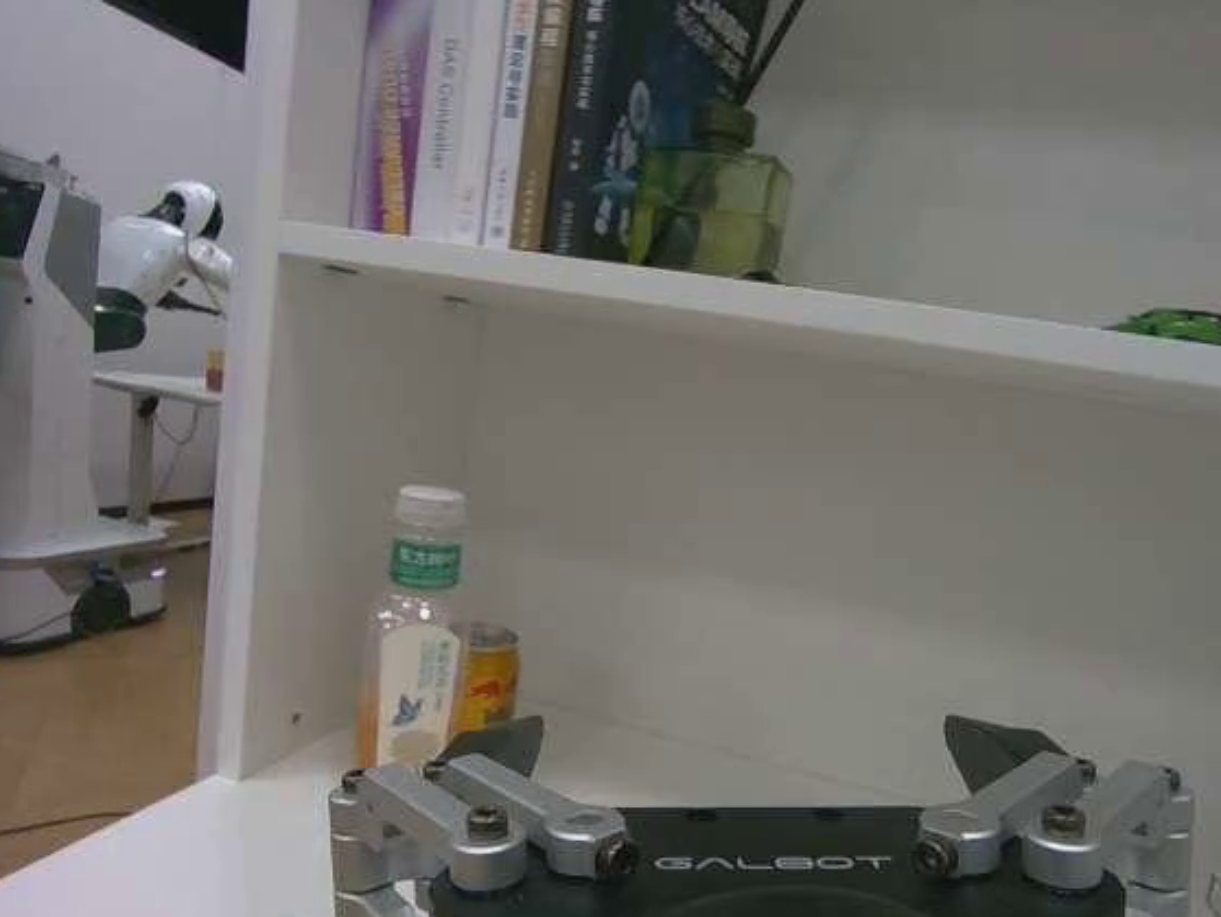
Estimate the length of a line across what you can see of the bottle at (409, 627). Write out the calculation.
True size ≈ 5.7 cm
Opposite edges: (368, 623), (466, 634)
Size in pixels = √((466 - 368)² + (634 - 623)²) = 99 px
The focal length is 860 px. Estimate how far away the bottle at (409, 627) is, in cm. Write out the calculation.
Depth = focal length × true size / size in pixels = 860 × 5.7 / 99 = 49.5 cm
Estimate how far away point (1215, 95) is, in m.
0.56
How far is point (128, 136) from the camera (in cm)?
371.8
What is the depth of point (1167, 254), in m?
0.58
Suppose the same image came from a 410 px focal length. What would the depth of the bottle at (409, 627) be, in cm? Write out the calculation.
Depth = focal length × true size / size in pixels = 410 × 5.7 / 99 = 23.6 cm
